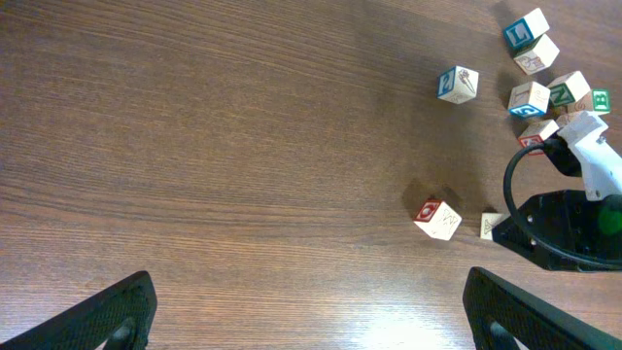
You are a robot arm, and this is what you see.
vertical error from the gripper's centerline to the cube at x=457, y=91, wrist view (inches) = 0.1 up
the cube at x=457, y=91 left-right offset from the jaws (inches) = 6.4 right
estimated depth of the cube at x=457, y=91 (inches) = 13.7
